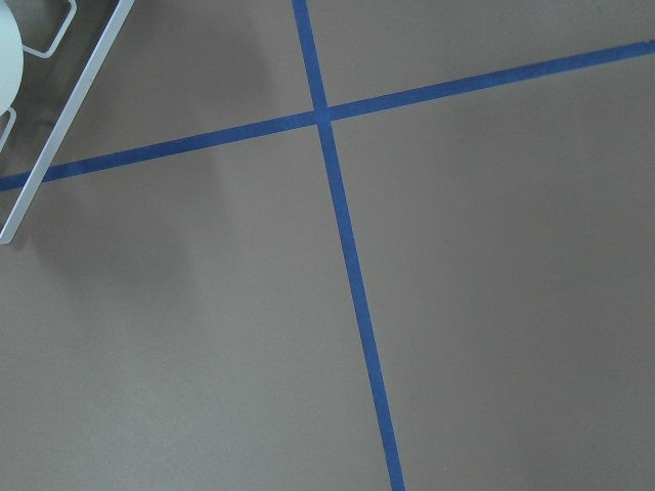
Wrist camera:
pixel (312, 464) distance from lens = 40 cm
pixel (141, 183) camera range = 38 cm
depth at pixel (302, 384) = 39 cm
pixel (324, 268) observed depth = 38 cm
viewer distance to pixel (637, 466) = 40 cm
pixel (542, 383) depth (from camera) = 39 cm
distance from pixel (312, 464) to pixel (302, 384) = 7 cm
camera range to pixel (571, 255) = 38 cm
